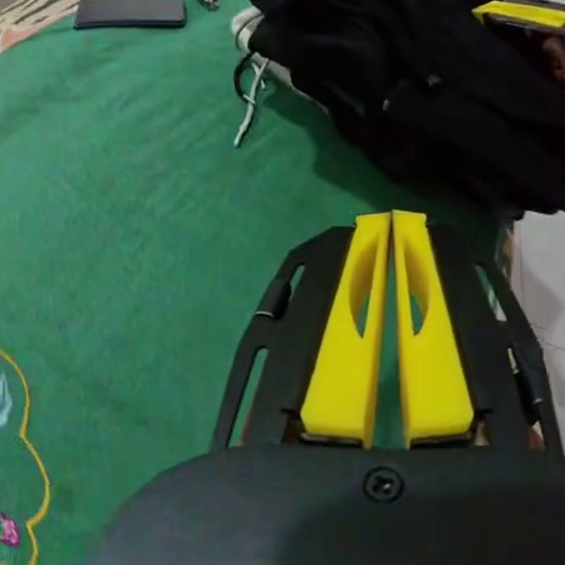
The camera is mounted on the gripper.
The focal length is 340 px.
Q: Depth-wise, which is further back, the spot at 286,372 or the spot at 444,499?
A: the spot at 286,372
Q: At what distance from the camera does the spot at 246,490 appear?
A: 2.2 inches
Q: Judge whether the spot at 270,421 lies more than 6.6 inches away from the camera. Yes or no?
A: no
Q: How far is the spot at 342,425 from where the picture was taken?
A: 2.7 inches
